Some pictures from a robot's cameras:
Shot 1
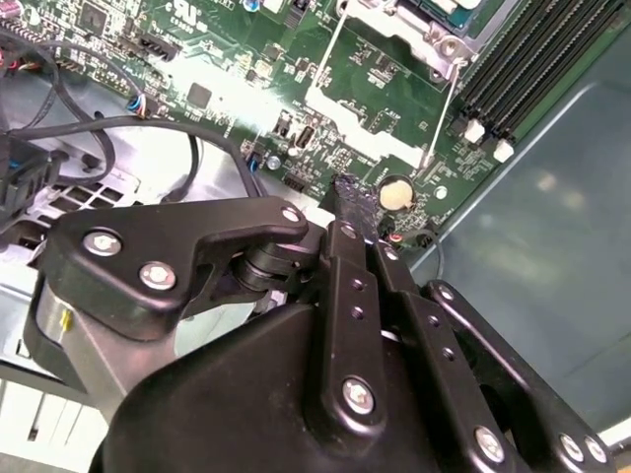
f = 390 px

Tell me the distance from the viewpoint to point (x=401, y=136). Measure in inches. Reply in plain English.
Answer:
From where the picture was taken, point (x=401, y=136) is about 9 inches away.
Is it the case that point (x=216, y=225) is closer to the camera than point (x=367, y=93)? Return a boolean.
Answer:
true
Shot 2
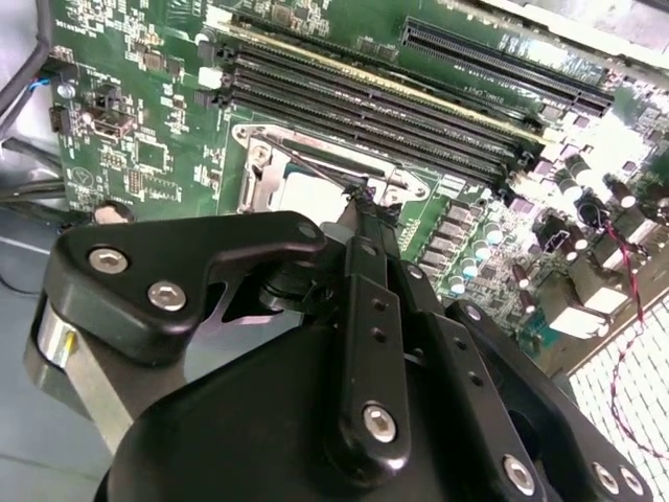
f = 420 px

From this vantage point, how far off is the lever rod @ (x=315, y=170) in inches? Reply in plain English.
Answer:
The estimated depth of the lever rod @ (x=315, y=170) from the camera is 8 inches.
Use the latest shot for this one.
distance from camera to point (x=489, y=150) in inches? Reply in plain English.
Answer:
The camera is separated from point (x=489, y=150) by 8 inches.
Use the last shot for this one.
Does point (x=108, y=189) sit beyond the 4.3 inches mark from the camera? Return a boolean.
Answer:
true
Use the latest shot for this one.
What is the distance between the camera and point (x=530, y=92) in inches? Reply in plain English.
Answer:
The estimated depth of point (x=530, y=92) from the camera is 7 inches.
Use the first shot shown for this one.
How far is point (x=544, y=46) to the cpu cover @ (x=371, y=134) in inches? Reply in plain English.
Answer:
A straight line from point (x=544, y=46) to the cpu cover @ (x=371, y=134) would be 4 inches long.
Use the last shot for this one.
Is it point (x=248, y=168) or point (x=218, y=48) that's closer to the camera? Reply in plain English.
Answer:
Between point (x=218, y=48) and point (x=248, y=168), the nearer to the camera turns out to be point (x=218, y=48).
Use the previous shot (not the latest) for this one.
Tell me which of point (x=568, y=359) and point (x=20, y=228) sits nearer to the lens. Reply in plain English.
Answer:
Out of point (x=568, y=359) and point (x=20, y=228), closest to the camera is point (x=568, y=359).
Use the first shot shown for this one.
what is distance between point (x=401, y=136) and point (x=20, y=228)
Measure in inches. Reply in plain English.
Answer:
The distance from point (x=401, y=136) to point (x=20, y=228) is 8 inches.
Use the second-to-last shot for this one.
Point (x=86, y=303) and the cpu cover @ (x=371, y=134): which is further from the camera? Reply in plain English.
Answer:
Of point (x=86, y=303) and the cpu cover @ (x=371, y=134), the one farther from the camera is the cpu cover @ (x=371, y=134).
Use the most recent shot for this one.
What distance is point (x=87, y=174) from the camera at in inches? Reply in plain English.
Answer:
Along the camera's viewing axis, point (x=87, y=174) is 9 inches out.
